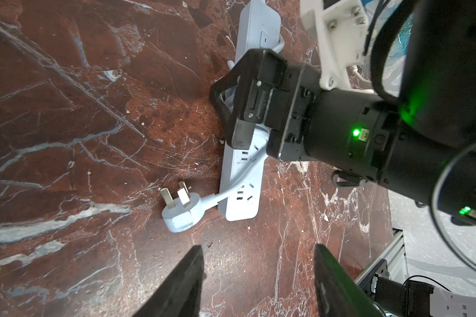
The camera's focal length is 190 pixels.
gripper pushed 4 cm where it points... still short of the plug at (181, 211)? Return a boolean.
true
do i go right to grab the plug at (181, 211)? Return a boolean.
false
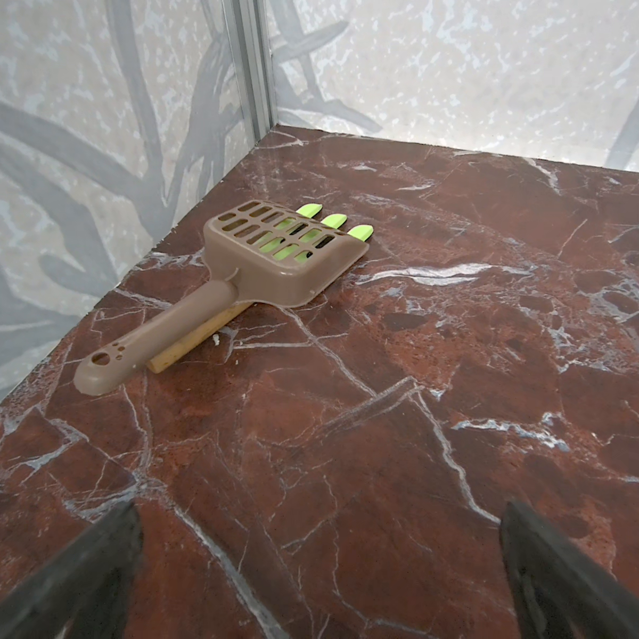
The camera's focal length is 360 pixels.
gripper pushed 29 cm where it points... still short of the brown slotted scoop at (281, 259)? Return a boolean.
false
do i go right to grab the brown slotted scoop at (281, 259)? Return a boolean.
false
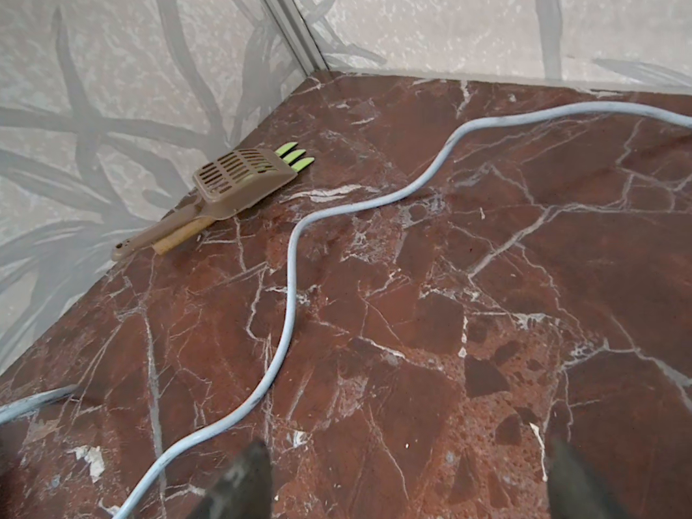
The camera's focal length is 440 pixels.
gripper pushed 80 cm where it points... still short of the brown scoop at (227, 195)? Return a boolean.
false
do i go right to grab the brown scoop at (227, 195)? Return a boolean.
false
